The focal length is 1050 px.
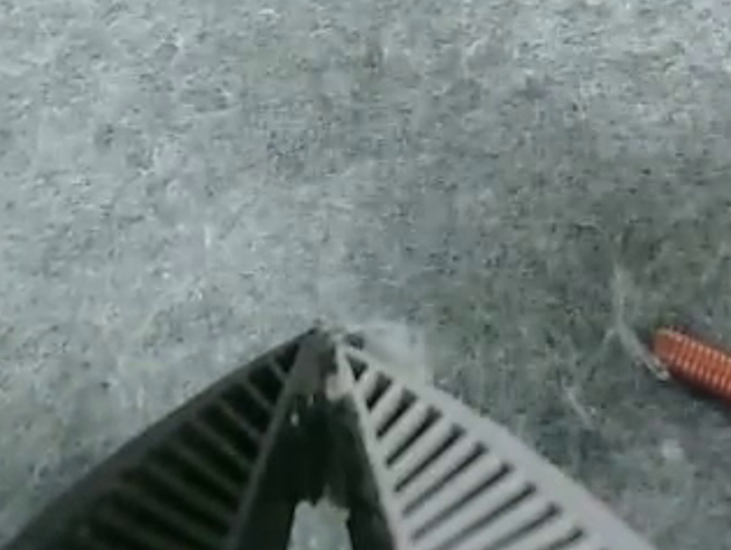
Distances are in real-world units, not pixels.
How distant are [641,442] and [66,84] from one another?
0.17 m

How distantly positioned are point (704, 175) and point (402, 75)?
0.08 meters

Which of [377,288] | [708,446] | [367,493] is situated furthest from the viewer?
[377,288]

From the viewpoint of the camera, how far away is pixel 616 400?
8.06 inches

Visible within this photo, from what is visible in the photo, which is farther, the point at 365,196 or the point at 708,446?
the point at 365,196

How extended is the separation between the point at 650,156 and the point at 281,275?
0.09 m

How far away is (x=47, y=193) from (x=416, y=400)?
158 mm

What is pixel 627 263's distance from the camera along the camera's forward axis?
22.1cm

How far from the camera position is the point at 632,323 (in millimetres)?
213

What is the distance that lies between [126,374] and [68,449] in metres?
0.02

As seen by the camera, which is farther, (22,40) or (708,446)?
(22,40)

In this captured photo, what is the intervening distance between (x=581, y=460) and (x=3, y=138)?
160mm

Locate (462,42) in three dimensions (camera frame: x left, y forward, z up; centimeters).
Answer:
(-2.5, 26.0, 5.9)

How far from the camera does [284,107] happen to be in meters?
0.26

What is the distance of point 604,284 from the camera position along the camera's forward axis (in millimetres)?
219

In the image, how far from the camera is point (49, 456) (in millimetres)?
213

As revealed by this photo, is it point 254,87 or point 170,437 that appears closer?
point 170,437

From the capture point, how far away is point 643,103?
9.56 inches

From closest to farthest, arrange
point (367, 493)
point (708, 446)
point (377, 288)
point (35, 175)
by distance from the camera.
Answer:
point (367, 493) → point (708, 446) → point (377, 288) → point (35, 175)

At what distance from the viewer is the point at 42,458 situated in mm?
213

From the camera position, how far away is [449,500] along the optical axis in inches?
3.97

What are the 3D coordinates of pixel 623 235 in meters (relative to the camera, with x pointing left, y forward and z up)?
(-0.056, 0.224, 0.009)

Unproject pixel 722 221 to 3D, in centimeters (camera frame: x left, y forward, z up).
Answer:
(-7.7, 22.3, 1.1)
